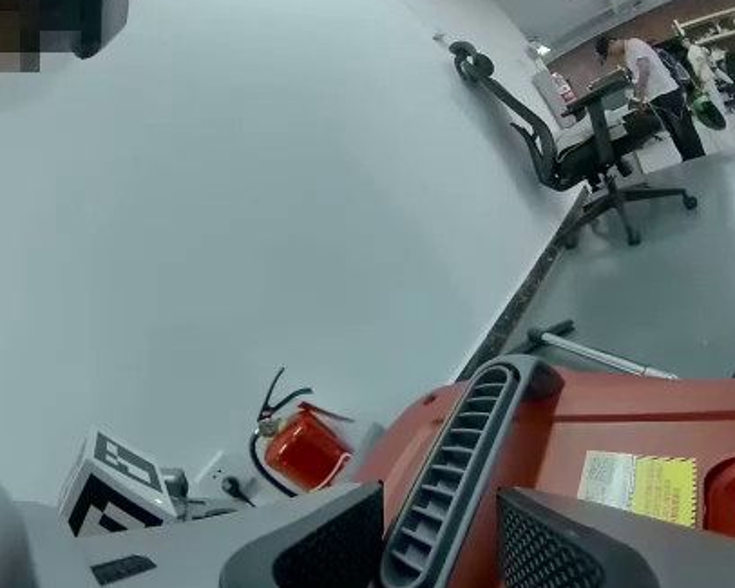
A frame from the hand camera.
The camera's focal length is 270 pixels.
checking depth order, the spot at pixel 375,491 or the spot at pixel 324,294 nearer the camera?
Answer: Should be the spot at pixel 375,491.
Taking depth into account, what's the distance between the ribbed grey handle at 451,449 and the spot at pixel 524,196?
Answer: Just about 56 inches.
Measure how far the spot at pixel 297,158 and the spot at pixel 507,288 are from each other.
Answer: Best guess: 33 inches.
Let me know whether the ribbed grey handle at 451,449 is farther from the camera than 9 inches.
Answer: No.
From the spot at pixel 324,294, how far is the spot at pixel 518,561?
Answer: approx 26 inches
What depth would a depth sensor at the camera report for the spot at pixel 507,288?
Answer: It's 39 inches away.
